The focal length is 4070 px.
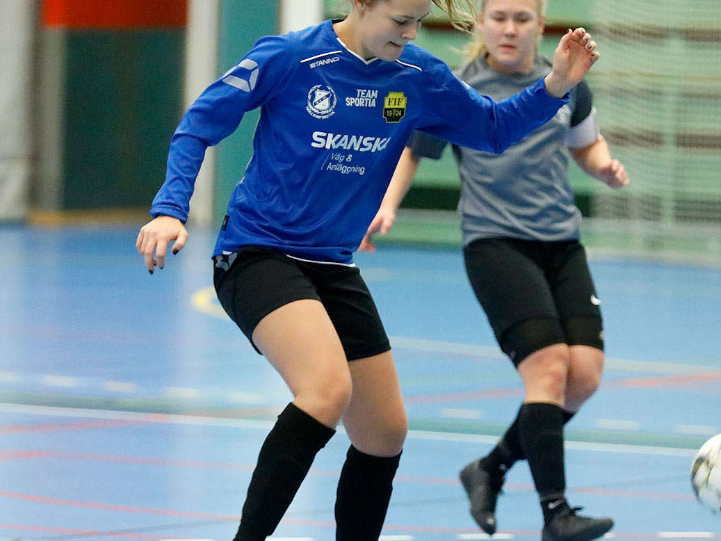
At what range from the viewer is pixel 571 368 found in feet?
42.7

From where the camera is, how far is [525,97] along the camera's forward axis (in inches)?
421

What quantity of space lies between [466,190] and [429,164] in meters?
22.4

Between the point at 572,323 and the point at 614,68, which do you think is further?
the point at 614,68

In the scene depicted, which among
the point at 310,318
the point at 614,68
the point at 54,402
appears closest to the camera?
the point at 310,318

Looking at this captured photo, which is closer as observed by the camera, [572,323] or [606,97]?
[572,323]

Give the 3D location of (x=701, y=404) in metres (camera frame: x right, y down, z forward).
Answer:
(1.57, 0.61, 18.68)

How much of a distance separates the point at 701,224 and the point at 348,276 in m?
24.1

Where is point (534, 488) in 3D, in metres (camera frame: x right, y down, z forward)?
(0.61, 0.77, 14.39)

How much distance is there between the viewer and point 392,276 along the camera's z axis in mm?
30798

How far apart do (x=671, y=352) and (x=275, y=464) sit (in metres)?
13.0

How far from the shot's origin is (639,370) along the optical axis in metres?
21.0

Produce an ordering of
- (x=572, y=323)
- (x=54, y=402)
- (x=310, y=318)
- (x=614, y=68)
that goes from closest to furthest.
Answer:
(x=310, y=318)
(x=572, y=323)
(x=54, y=402)
(x=614, y=68)

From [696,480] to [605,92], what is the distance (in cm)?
2290

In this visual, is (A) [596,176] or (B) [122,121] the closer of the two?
(A) [596,176]

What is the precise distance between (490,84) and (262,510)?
361 cm

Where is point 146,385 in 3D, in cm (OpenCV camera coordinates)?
(-101, 54, 1912)

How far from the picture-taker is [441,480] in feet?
48.0

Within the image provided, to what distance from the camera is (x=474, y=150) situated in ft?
39.5

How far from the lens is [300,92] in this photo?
9913 mm

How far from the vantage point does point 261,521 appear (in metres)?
9.77

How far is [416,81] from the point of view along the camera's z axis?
33.8 ft

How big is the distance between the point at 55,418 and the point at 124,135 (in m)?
22.6
